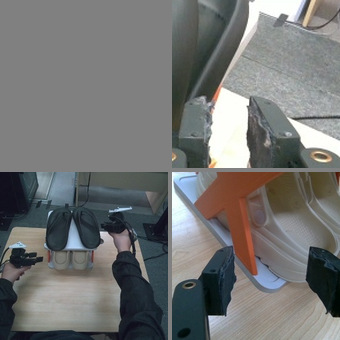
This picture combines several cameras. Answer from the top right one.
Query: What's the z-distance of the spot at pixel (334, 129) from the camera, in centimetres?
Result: About 115.1 cm from the camera.
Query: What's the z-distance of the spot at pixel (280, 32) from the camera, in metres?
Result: Maybe 1.528 m.
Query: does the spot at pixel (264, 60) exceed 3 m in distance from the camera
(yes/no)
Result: no
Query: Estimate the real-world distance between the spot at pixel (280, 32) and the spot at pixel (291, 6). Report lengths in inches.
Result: roughly 11.3 in
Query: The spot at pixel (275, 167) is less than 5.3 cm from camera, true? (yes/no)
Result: no
